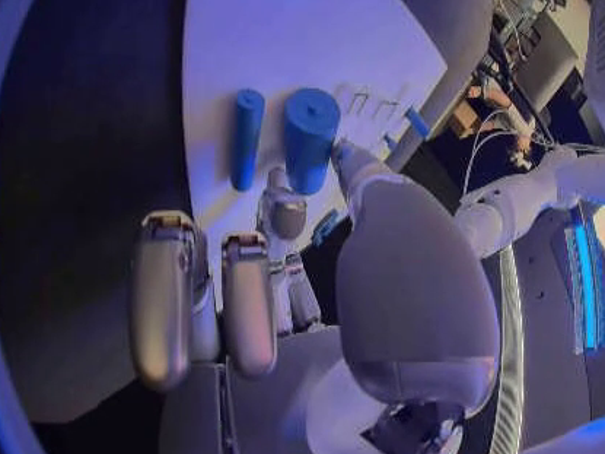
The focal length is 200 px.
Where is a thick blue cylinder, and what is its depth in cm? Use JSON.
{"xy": [250, 102], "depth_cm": 7.8}
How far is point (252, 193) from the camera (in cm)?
14.9
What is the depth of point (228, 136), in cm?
9.7
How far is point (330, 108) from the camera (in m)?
0.11
